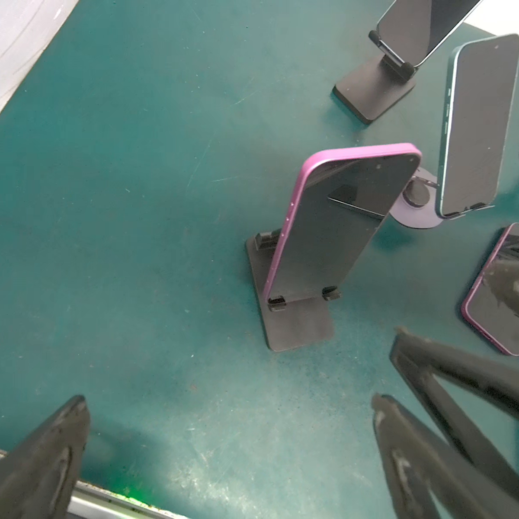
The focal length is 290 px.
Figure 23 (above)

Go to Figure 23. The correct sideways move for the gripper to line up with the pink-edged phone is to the right.
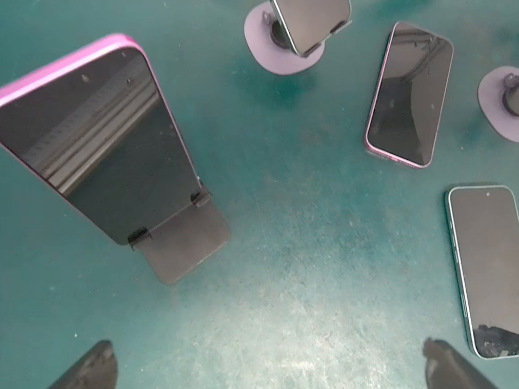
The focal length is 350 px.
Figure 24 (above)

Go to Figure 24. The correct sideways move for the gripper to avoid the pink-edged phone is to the right.
